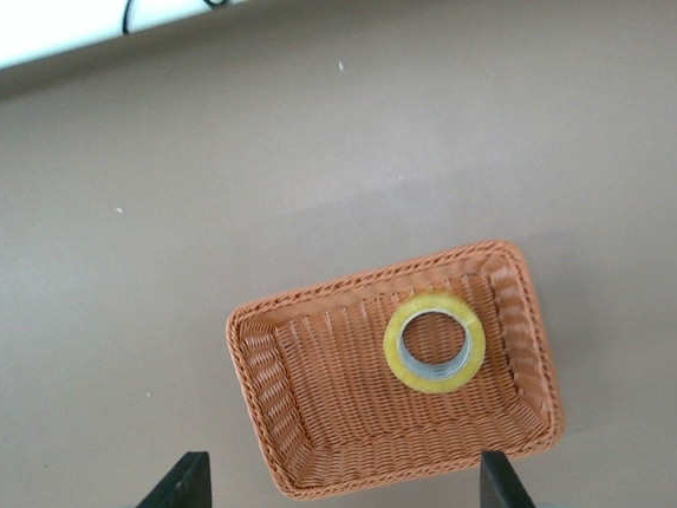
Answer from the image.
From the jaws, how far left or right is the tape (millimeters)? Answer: right 72
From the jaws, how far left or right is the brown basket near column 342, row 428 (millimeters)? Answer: left 34
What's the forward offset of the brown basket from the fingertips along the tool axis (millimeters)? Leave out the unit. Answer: 409
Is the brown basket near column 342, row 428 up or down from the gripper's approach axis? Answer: down
